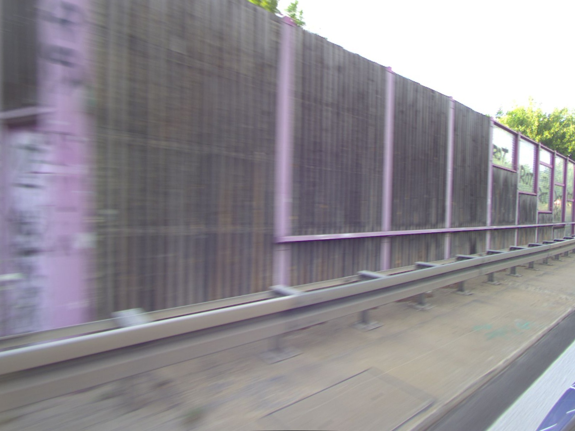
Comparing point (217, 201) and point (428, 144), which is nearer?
point (217, 201)

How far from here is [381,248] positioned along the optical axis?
5.24m

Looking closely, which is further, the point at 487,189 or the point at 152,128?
the point at 487,189

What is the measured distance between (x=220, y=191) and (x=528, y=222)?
9.63 meters

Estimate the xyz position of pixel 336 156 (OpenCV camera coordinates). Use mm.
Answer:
(625, -712, 4487)

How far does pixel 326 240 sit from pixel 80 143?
2.82 m

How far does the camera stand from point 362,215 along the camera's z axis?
4.90 m

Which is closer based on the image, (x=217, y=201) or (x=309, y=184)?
(x=217, y=201)

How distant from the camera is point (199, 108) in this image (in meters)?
3.28

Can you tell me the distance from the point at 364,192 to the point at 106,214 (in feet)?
10.9

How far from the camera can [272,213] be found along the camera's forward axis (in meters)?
4.01

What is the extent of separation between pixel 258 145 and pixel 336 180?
4.08 feet

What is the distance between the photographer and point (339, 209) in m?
4.63

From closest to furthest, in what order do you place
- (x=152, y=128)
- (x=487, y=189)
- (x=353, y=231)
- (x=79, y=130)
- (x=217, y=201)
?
(x=79, y=130)
(x=152, y=128)
(x=217, y=201)
(x=353, y=231)
(x=487, y=189)

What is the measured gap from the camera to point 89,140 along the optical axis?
269 cm

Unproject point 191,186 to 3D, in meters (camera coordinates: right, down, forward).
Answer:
(-0.87, -0.26, 3.25)

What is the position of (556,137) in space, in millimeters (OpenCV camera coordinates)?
(17244, -4775, 22376)

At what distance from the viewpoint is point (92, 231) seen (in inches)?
108

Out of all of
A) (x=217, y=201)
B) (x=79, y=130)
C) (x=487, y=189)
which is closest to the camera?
(x=79, y=130)

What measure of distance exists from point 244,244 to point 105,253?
4.24 ft

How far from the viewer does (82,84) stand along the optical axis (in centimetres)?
240

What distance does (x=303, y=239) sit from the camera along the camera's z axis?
4154 mm

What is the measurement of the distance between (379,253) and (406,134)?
1.87 meters
